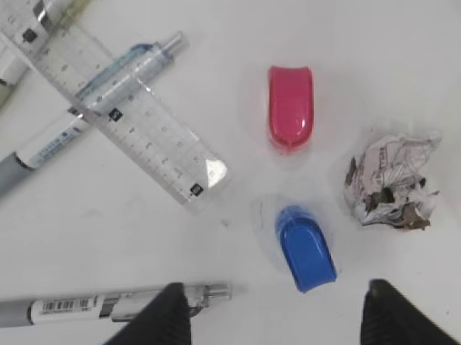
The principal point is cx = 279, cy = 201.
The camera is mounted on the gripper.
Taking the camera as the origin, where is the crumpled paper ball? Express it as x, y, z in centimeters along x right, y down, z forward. (4.8, -1.0, 19.3)
